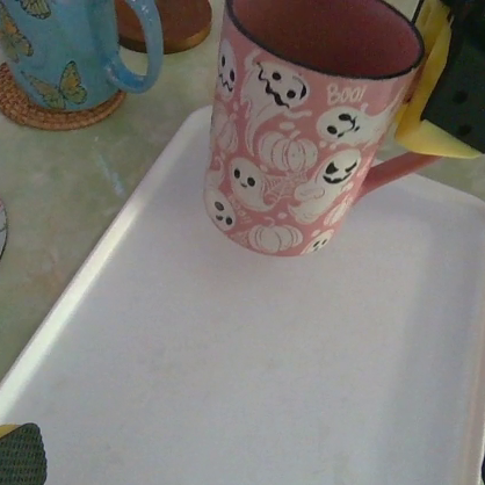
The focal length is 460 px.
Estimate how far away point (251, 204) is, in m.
0.23
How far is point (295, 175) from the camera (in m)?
0.21
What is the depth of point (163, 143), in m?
0.37
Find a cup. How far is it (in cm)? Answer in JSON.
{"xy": [291, 152], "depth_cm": 19.8}
